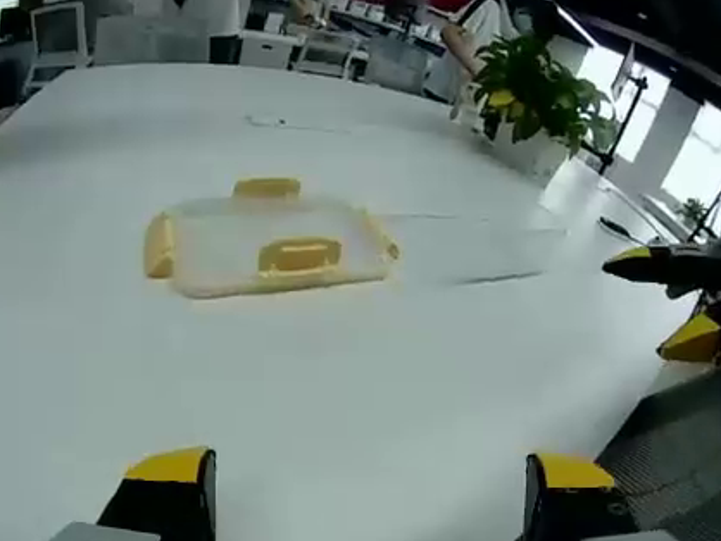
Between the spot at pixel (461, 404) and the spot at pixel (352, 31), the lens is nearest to the spot at pixel (461, 404).
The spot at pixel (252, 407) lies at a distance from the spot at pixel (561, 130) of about 84.0 cm.
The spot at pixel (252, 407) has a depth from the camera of 17.6 cm.
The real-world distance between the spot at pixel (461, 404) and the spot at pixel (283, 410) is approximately 11.1 cm.
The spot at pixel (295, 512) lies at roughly 13.8 cm from the camera.
